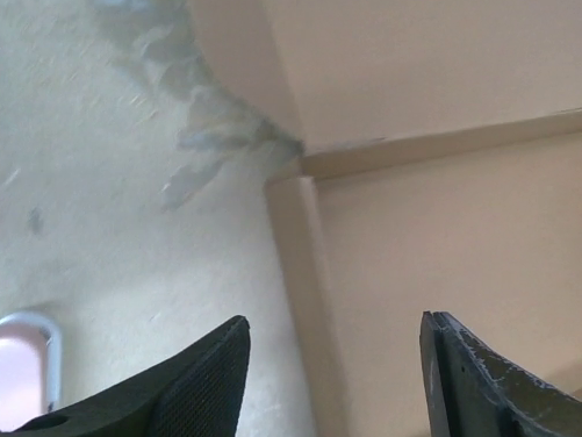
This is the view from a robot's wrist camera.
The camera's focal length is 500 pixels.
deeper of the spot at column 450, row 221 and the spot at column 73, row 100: the spot at column 450, row 221
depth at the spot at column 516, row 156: 31.0 centimeters
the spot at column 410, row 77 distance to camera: 23.0 centimeters
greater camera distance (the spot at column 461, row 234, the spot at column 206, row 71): the spot at column 461, row 234
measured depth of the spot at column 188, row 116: 25.1 centimeters
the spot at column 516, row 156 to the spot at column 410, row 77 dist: 12.3 centimeters
